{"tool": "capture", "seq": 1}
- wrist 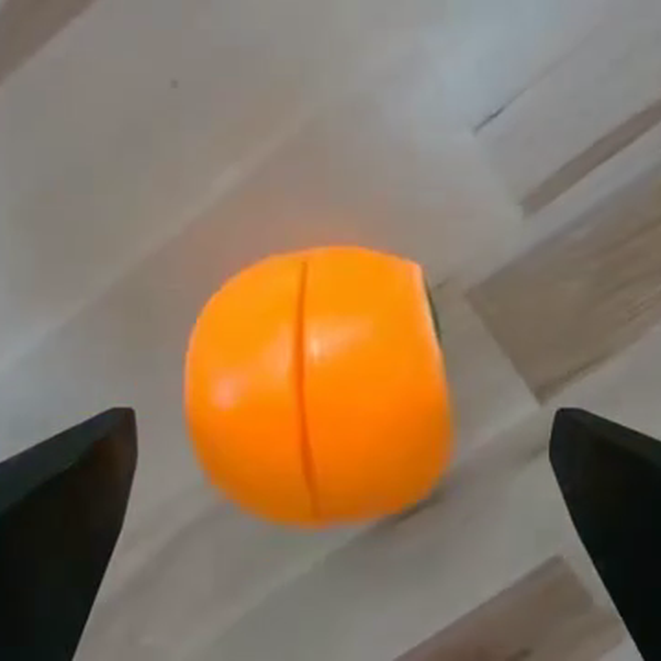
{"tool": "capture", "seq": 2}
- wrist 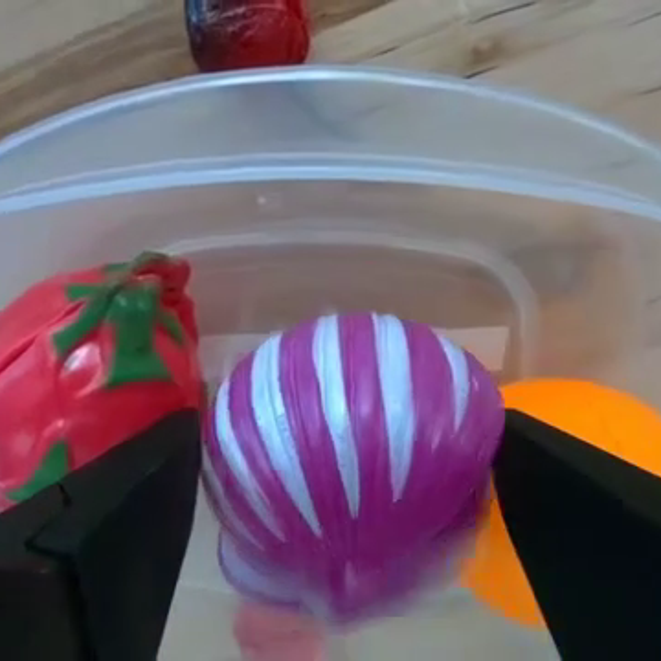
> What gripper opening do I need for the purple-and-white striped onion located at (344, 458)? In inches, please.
1.8 inches
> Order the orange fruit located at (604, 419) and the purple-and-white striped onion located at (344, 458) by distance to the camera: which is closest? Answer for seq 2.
The purple-and-white striped onion
